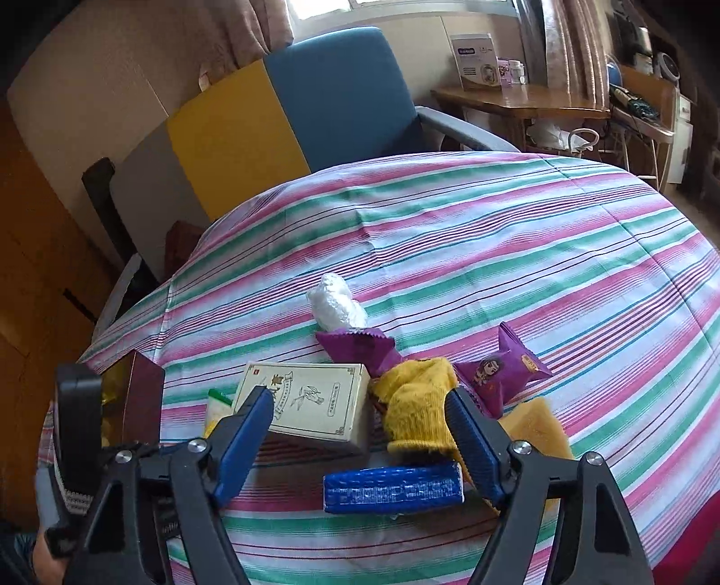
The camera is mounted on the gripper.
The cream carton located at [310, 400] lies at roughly 171 millimeters from the camera.
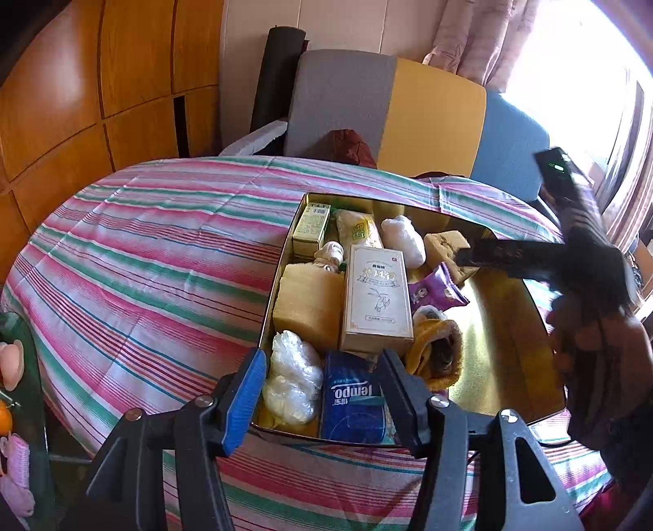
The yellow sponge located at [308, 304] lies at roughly 204 millimeters from the camera.
